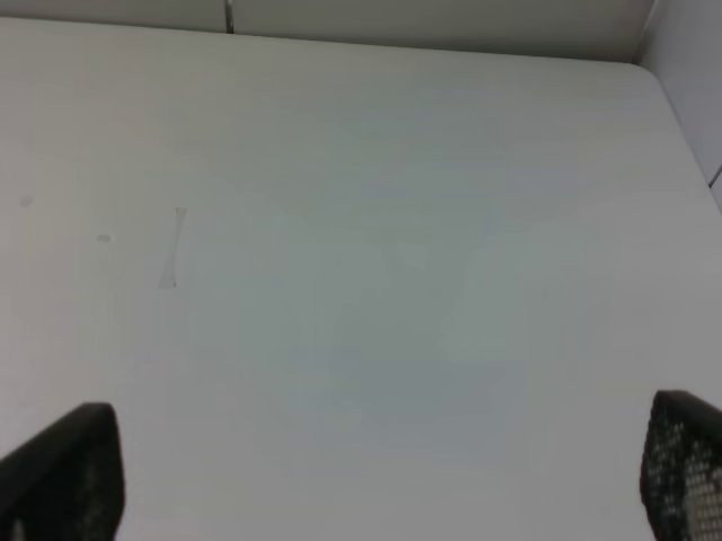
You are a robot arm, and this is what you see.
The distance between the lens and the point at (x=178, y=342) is 17.1 in.
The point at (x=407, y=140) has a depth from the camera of 22.7 in.
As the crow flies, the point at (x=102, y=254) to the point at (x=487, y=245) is 10.7 in.
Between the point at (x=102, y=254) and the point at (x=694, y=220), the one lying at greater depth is the point at (x=694, y=220).
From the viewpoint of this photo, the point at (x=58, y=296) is 17.2 in away.
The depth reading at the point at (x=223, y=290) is 18.2 in.
